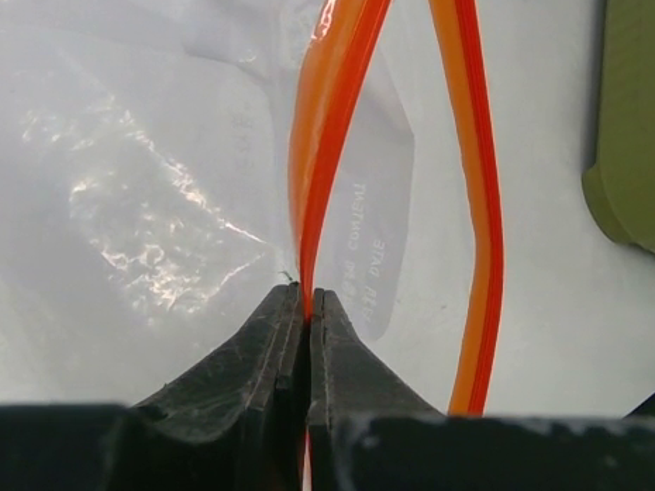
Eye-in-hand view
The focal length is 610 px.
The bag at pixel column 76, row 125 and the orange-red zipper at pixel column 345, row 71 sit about 0.233 m from each other.
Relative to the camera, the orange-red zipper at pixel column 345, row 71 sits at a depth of 0.132 m.
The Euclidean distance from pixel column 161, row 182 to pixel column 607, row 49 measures 0.393 m.
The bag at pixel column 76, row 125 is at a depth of 0.320 m.
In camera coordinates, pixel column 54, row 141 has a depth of 0.313 m.
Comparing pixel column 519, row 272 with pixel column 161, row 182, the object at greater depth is pixel column 519, row 272.
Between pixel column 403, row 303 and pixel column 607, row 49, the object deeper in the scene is pixel column 607, row 49.
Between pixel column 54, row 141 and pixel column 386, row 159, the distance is 0.206 m.
